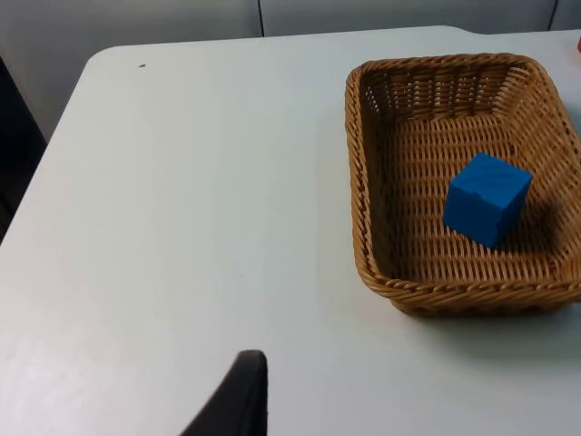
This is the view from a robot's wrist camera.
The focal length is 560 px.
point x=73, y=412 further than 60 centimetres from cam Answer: Nope.
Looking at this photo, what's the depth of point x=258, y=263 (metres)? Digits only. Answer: 0.518
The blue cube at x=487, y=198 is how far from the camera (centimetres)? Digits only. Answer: 45.9
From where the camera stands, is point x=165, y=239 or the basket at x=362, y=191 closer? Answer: basket at x=362, y=191
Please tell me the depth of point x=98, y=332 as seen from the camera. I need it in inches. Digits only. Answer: 19.0
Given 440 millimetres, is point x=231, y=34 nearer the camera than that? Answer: Nope.
